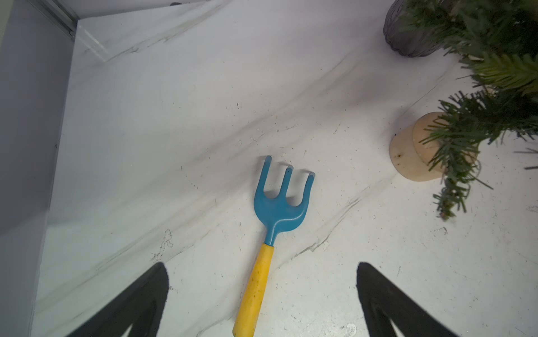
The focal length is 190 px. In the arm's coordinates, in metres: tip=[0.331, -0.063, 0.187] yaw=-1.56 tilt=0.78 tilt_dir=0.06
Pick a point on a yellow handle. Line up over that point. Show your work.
Yellow handle: pixel (253, 297)
Going straight down, the gripper lands at: (271, 247)
Error right in the picture ≈ -0.022 m
Error up in the picture ≈ -0.053 m
Picture right, in the arm's axes = (cos(yaw), sin(yaw)) = (cos(-1.56), sin(-1.56)) = (0.011, -1.000)
Picture up, in the arm's axes = (-sin(yaw), cos(yaw)) = (1.000, 0.011)
Move = error right × picture right + error up × picture up = -0.022 × (0.011, -1.000) + (-0.053) × (1.000, 0.011) = (-0.053, 0.021) m
Goal = tip + move = (0.331, -0.063) + (-0.053, 0.021) = (0.278, -0.042) m
Distance to move = √((-0.053)² + 0.021²) = 0.057 m
Lined up before moving (within 0.02 m)? 0.057 ≥ 0.02, so no
